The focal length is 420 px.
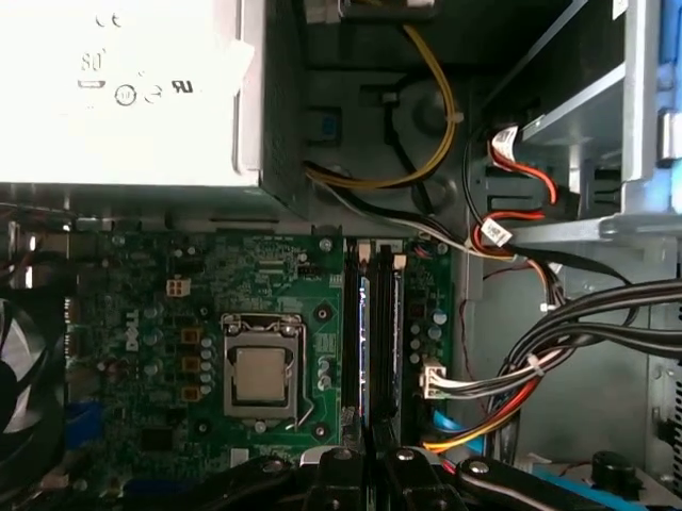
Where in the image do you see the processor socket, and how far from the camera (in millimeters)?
[260, 374], 263 millimeters

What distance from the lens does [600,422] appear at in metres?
0.286

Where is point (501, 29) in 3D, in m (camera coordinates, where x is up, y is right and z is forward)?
(0.114, 0.079, 0.205)

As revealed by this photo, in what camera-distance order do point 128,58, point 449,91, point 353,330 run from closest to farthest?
point 128,58, point 449,91, point 353,330

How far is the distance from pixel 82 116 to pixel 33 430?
16.7 cm

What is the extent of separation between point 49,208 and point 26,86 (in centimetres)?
11.2

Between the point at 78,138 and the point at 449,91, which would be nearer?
the point at 78,138

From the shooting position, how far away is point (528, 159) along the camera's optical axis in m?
0.221

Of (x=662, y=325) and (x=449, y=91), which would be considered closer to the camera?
(x=449, y=91)

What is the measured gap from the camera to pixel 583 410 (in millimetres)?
286

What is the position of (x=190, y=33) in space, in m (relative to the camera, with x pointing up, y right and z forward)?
(0.068, -0.044, 0.124)

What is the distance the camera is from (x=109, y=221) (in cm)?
27.3

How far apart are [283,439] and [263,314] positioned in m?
0.082

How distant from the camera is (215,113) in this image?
12.5 centimetres

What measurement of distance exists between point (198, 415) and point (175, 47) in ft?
0.730

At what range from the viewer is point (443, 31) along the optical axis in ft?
0.701

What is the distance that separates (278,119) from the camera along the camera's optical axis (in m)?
0.155

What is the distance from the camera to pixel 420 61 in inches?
10.13
